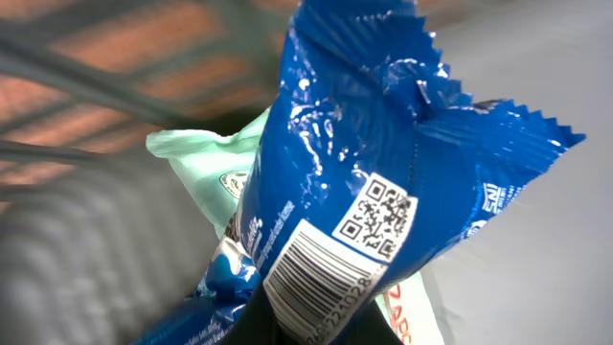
- What's the depth of the point at <119, 289> in this frame? Answer in a sentence.
- It's 0.141 m away.
- Give me the range from the camera to the point at <366, 45>. Answer in a sentence.
- The camera is 0.065 m from the point at <366, 45>.
- How far is the point at <123, 266> from me, looking through this camera? Answer in a sentence.
- It's roughly 0.141 m from the lens.
- How far is the point at <466, 52> from where the picture was taken? Tell me briefly.
- About 0.147 m.
- Work out how far the point at <65, 250> is from the camera's viewpoint. Tell me briefly.
- Roughly 0.136 m from the viewpoint.
- Would the point at <238, 156> be farther from the viewpoint than the point at <328, 255>?
- Yes
